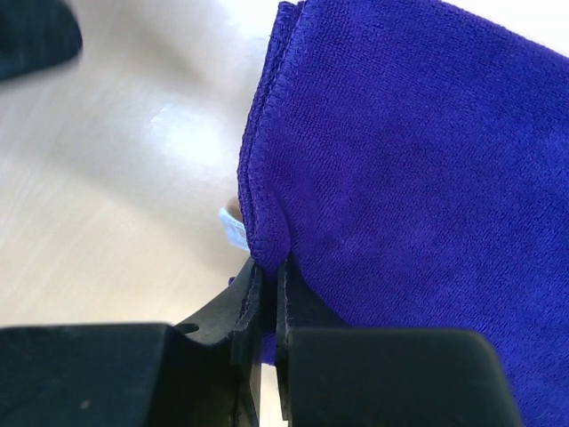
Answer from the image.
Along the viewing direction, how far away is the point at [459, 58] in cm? 12.5cm
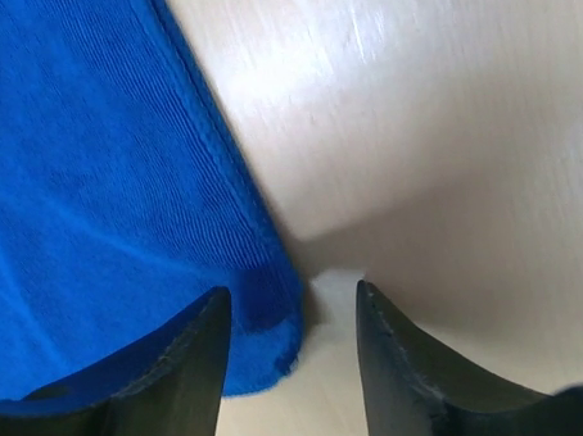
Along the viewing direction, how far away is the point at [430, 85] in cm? 11.7cm
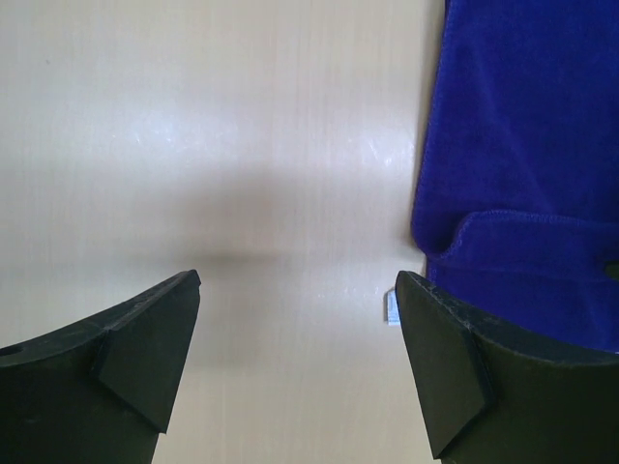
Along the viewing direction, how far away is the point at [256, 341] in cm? 22.7cm
